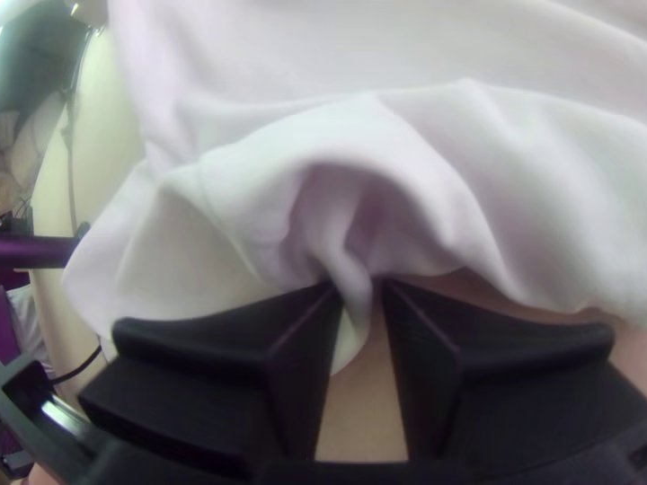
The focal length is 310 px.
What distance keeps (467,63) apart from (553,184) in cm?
6.2

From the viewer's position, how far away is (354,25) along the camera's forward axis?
10.8 centimetres

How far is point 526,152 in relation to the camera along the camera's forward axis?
7.3 cm

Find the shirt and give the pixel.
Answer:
(351,301)

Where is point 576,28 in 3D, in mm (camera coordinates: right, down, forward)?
(106, -90, 73)

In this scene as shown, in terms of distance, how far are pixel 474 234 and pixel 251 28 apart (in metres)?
0.144

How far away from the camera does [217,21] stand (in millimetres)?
132

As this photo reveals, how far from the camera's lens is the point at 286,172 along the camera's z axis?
83 millimetres

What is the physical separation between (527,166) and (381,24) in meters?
0.086

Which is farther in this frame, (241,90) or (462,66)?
(241,90)

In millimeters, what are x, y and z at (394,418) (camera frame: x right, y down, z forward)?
(28, 77, 115)

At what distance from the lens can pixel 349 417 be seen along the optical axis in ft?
0.406

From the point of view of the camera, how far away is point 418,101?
9.1cm

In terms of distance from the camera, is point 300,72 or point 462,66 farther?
point 300,72

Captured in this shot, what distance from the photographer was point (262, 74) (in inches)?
4.90

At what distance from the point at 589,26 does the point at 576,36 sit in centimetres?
1.2

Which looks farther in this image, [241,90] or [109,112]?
[109,112]

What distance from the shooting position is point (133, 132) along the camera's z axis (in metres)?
0.188
